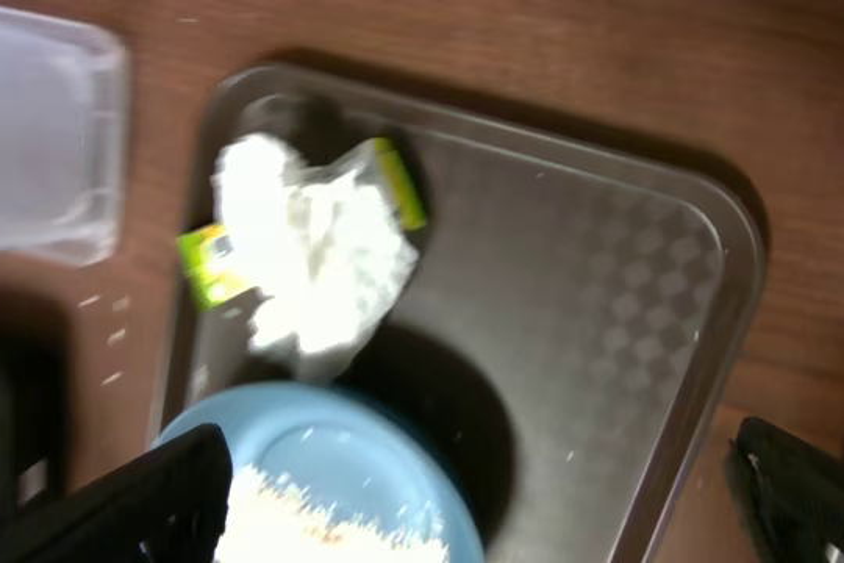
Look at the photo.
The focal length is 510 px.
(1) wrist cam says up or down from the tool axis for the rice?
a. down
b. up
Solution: a
